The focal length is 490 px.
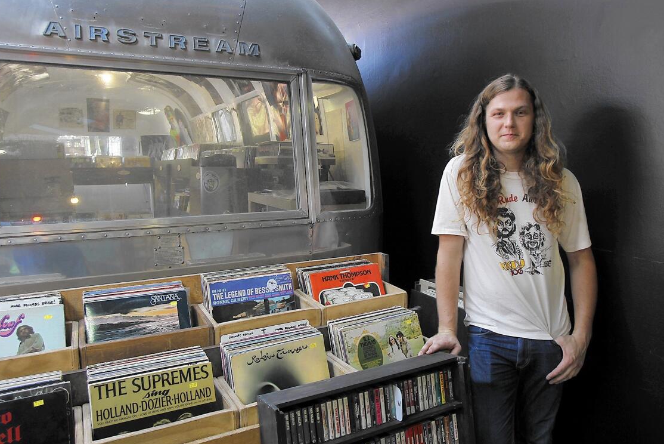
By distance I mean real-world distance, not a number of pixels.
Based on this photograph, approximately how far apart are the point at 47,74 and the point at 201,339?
5.33 ft

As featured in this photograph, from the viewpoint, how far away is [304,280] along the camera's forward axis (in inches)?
109

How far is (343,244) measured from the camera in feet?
11.0

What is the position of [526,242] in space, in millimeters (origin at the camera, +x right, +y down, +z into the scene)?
(773, 82, 1937)

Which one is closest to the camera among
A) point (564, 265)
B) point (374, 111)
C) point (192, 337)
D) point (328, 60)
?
point (192, 337)

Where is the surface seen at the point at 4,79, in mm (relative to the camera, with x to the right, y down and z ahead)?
(-1660, -721, 2506)

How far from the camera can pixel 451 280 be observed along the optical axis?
2012 millimetres

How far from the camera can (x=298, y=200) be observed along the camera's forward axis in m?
3.18

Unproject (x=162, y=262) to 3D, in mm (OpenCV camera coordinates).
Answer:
(-966, 229, 2809)

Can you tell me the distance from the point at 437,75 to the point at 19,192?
2.92 m

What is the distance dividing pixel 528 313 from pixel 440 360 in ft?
1.34

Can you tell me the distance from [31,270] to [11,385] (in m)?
0.90

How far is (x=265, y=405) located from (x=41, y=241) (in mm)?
1687

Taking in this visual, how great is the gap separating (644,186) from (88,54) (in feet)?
9.44

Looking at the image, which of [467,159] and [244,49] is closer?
[467,159]

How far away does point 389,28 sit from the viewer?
175 inches

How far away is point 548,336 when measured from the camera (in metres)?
1.92

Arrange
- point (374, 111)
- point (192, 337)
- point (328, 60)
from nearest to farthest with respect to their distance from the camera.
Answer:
point (192, 337) → point (328, 60) → point (374, 111)

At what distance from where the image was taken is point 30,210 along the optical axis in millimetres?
2562

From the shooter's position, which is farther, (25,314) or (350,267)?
(350,267)

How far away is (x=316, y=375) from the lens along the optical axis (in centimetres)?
219

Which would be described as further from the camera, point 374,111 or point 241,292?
point 374,111

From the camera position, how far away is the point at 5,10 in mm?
2478
